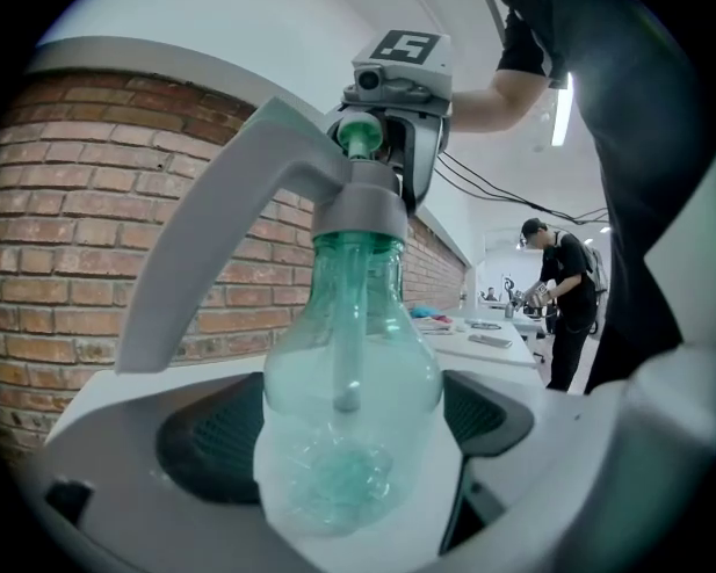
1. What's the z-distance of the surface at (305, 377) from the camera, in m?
0.069 meters
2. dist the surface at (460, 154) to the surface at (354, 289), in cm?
311.6 centimeters
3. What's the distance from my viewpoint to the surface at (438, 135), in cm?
10.5 centimeters
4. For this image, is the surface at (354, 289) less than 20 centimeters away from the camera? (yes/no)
Yes
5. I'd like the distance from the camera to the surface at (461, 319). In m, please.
0.996 meters
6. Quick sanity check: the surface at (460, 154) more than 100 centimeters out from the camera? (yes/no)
Yes
